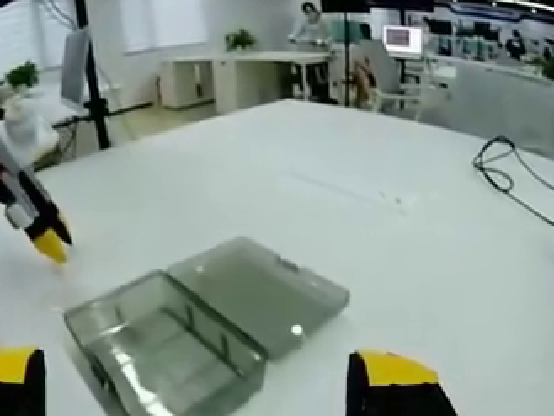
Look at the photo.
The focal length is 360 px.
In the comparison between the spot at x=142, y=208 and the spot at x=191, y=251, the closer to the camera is the spot at x=191, y=251.
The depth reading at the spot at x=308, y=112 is 120 cm.
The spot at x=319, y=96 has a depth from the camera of 435 cm.
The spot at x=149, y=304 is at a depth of 35 cm.
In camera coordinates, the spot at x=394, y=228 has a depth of 51 cm.
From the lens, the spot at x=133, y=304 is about 34 cm away.
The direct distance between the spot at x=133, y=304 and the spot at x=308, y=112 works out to 100 cm.
